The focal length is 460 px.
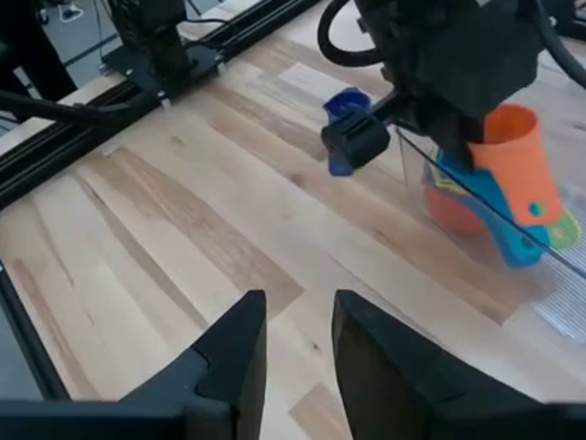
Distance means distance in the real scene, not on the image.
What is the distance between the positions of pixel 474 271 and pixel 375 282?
0.09 meters

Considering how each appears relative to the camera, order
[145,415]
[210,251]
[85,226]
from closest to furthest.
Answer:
[145,415] < [210,251] < [85,226]

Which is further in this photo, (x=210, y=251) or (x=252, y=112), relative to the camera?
(x=252, y=112)

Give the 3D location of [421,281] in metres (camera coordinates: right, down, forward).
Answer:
(0.117, 0.056, 0.427)

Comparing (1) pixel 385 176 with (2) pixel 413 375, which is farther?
(1) pixel 385 176

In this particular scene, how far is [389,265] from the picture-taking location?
445 millimetres

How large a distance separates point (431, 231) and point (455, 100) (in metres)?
0.18

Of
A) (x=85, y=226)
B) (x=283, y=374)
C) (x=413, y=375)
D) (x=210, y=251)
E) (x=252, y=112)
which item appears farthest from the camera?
(x=252, y=112)

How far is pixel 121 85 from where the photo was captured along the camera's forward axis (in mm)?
729

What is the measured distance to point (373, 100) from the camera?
1.997 feet

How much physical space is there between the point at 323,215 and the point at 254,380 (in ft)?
1.39

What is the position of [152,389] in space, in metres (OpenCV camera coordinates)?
(-0.019, 0.023, 0.061)

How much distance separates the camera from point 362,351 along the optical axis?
0.277ft

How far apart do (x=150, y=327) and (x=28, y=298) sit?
6.50 inches

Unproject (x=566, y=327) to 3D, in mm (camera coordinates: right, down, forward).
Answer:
(218, 86, 378)

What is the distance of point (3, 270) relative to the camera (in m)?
0.53

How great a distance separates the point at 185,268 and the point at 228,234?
61 mm

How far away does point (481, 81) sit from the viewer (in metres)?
0.29

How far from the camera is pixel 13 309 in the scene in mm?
485

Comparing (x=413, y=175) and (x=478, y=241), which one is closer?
(x=478, y=241)

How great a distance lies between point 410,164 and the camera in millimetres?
470

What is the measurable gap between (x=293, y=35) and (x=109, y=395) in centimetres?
60.0

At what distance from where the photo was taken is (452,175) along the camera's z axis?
1.276ft
